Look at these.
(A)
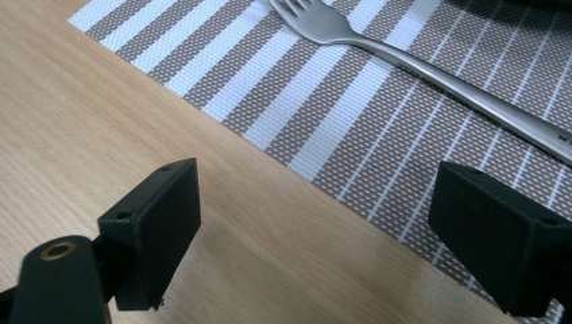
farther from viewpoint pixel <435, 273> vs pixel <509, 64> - pixel <509, 64>
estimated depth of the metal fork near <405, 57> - 12.7 cm
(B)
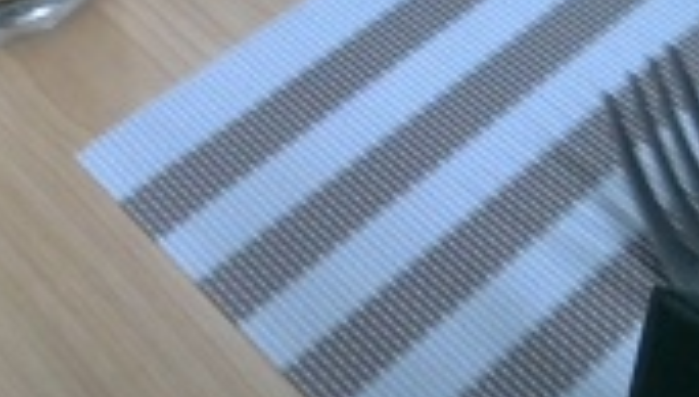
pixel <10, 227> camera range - 16.0 cm
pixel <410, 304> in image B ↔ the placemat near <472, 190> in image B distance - 2.7 cm
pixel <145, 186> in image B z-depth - 16.8 cm
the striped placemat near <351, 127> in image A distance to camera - 12.1 cm
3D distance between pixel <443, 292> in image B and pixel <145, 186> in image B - 5.9 cm
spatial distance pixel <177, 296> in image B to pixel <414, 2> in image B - 8.5 cm
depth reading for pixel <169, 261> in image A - 7.3 cm
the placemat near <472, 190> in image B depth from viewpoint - 17.5 cm
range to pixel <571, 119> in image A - 12.0 cm
